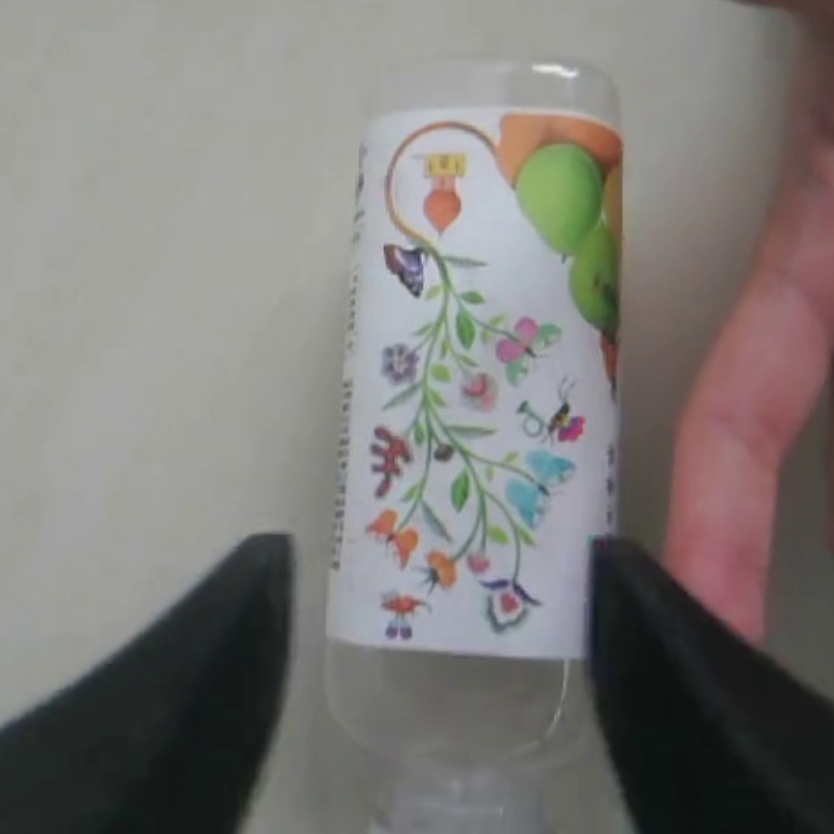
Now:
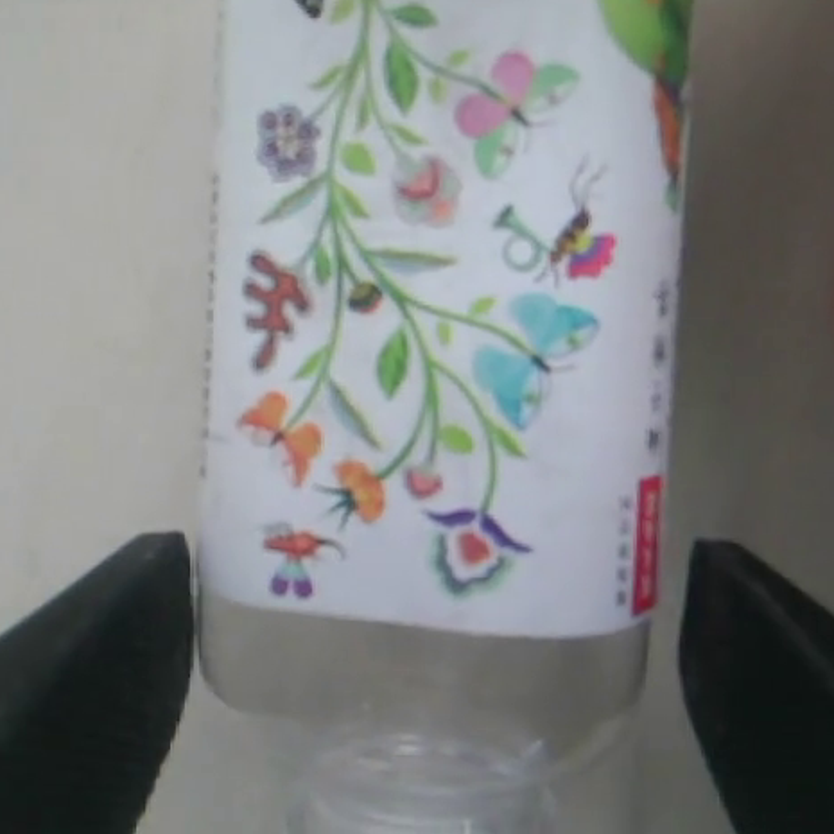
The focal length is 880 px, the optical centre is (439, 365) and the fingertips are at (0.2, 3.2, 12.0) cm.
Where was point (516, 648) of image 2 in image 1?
[533, 669]
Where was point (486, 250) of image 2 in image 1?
[513, 425]
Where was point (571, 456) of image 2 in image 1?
[562, 546]
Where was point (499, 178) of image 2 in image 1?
[519, 385]
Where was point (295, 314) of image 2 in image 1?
[402, 463]
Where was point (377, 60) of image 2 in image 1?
[452, 320]
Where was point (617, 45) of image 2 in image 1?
[581, 315]
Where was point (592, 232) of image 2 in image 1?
[571, 415]
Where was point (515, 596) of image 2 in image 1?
[534, 633]
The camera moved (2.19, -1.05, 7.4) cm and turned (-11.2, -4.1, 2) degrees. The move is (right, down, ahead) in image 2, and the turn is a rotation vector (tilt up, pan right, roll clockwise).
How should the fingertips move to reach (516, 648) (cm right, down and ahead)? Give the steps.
Match in image 1: (533, 669)
Lens distortion: small
Without the rotation = (533, 669) rotated by (11.2, 4.1, -2) degrees = (599, 484)
Parallax in y = 484 - 648 = -164 px
Pixels from centre = 484 - 365 = 119 px
Depth = (focal length * move down - pixels from centre * move ahead) / parallax = (880 * (-1.05) - 119 * 7.4) / (-164) = (-924 - 880.6) / (-164) = -1804.6 / (-164) = 11.0 cm
Right of the camera = (x - centre x) * depth / focal length = (516 - 439) * 11.0 / 880 = 1.0 cm
Down from the camera = (y - centre y) * depth / focal length = (648 - 365) * 11.0 / 880 = 3.5 cm
Offset = (right, down, depth) - fingertips = (1.0, 3.5, 11.0) - (0.2, 3.2, 12.0) = (0.8, 0.3, -1.0) cm
Between the fingers? yes
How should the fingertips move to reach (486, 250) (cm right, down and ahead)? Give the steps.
Match in image 1: (513, 425)
Lens distortion: small
Without the rotation = (513, 425) rotated by (11.2, 4.1, -2) degrees = (577, 248)
Parallax in x = 577 - 486 = 91 px
Pixels from centre = 577 - 439 = 138 px
Depth = (focal length * move right - pixels from centre * move ahead) / parallax = (880 * 2.19 - 138 * 7.4) / 91 = (1927.2 - 1021.2) / 91 = 906 / 91 = 10.0 cm
Right of the camera = (x - centre x) * depth / focal length = (486 - 439) * 10.0 / 880 = 0.5 cm
Down from the camera = (y - centre y) * depth / focal length = (250 - 365) * 10.0 / 880 = -1.3 cm
Offset = (right, down, depth) - fingertips = (0.5, -1.3, 10.0) - (0.2, 3.2, 12.0) = (0.3, -4.5, -2.0) cm
Between the fingers? no
